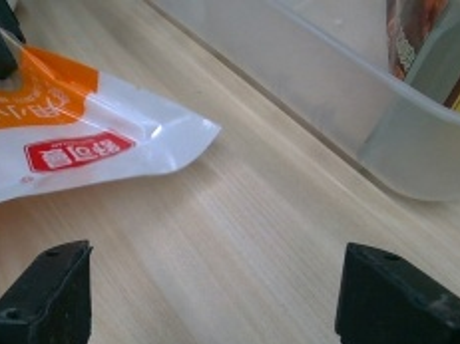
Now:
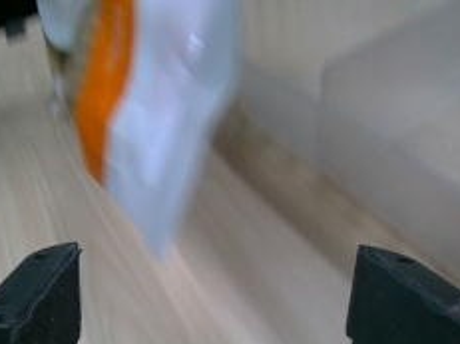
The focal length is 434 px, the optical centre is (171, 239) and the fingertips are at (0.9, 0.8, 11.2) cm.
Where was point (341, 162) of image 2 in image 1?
[229, 28]
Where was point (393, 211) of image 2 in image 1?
[279, 82]
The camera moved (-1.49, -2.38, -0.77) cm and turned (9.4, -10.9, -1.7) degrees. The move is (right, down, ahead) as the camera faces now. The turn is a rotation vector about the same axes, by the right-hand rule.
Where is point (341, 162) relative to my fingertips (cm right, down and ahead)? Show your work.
In image 1: (229, 28)
Lens distortion: small
With the camera's turn undone = (229, 28) rotated by (-9.4, 10.9, 1.7) degrees = (315, 106)
Shift in y = 106 - 162 = -56 px
Pixels from centre = 106 - 239 = -133 px
Depth = (focal length * move down - pixels from centre * move ahead) / shift = (434 * (-2.38) - (-133) * (-0.77)) / (-56) = (-1032.92 - 102.41) / (-56) = -1135.33 / (-56) = 20.3 cm
Right of the camera = (x - centre x) * depth / focal length = (341 - 171) * 20.3 / 434 = 8.0 cm
Down from the camera = (y - centre y) * depth / focal length = (162 - 239) * 20.3 / 434 = -3.6 cm
From the fingertips = (right, down, depth) - fingertips = (8.0, -3.6, 20.3) - (0.9, 0.8, 11.2) = (7.1, -4.4, 9.1) cm
Between the fingers? no
